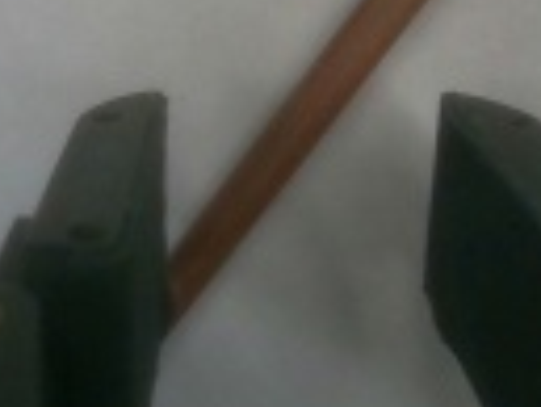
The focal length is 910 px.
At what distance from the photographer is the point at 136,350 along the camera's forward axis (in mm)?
75

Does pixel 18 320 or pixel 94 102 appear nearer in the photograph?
pixel 18 320

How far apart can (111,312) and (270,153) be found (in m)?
0.051

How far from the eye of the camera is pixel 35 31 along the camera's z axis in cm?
11.7

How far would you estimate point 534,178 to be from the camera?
8.1 centimetres

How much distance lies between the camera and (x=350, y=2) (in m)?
0.117

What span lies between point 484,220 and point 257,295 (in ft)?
0.144

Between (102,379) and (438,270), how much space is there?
0.045 metres

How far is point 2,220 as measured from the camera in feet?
0.396

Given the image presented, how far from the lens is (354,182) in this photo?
120 millimetres

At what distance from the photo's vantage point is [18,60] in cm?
11.8

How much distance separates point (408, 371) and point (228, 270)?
27 millimetres

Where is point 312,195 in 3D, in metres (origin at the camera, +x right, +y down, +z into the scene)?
(0.005, -0.001, 0.121)

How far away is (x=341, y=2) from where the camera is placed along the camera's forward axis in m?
0.117

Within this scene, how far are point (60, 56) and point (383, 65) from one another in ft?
0.139

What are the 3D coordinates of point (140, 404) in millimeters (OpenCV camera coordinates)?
(-11, 17, 80)

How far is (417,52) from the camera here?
0.387 feet

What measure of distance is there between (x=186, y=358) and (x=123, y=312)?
5.3cm

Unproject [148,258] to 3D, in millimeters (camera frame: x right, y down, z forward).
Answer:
(-11, 5, 83)
